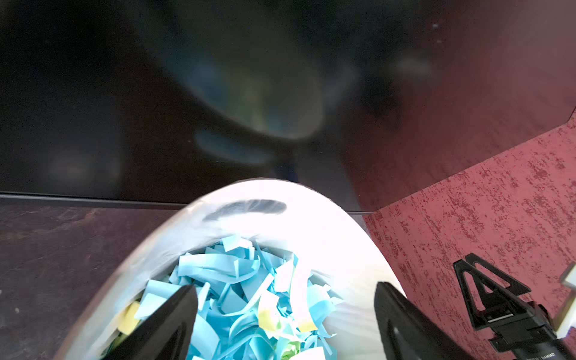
Along the gripper's pointing direction, how far is the fingertip plane from the curled pale yellow sticky note seen at (298,286)? Reply in plain English.
=> The curled pale yellow sticky note seen at (298,286): 8.2 cm.
In this picture, the curled pale yellow sticky note seen at (298,286) is left of the gripper or right? Reply in plain English.
=> Going by the photo, right.
